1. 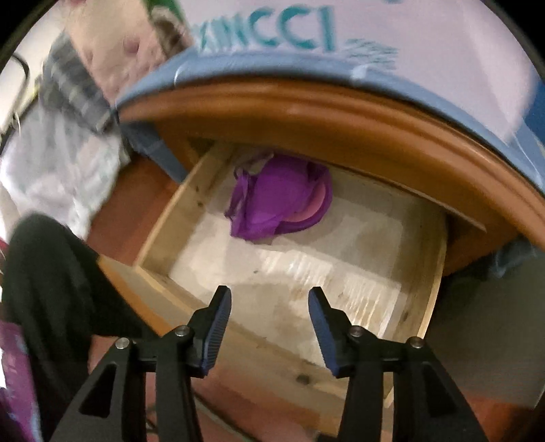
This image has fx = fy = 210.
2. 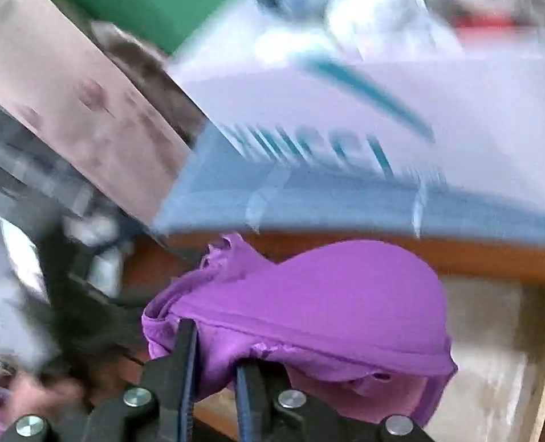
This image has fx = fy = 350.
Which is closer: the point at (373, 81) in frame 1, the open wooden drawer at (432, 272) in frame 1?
the point at (373, 81) in frame 1
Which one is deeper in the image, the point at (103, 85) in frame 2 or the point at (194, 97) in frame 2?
the point at (103, 85) in frame 2
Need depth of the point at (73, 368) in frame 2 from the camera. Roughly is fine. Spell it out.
nineteen centimetres
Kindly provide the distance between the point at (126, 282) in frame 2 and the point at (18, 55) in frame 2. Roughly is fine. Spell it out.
eighty-seven centimetres
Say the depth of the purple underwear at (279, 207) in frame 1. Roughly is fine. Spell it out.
twenty-four centimetres
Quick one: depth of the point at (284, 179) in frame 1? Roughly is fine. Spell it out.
twenty-four centimetres
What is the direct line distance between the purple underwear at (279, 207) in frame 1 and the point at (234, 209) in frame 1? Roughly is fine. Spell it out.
ten centimetres
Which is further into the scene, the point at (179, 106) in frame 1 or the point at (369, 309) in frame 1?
the point at (369, 309) in frame 1
